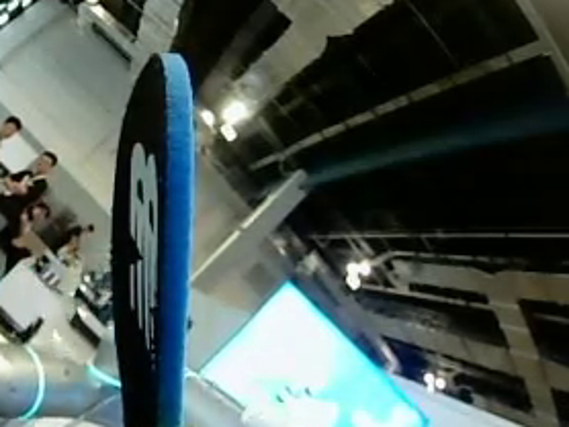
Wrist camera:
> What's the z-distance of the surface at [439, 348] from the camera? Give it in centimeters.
784.5 centimeters
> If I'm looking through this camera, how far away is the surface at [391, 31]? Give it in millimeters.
5020 millimeters
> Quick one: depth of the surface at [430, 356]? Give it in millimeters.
8240 millimeters
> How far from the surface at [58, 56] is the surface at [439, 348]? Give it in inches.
380.1 inches
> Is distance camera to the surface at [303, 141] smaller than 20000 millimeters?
yes
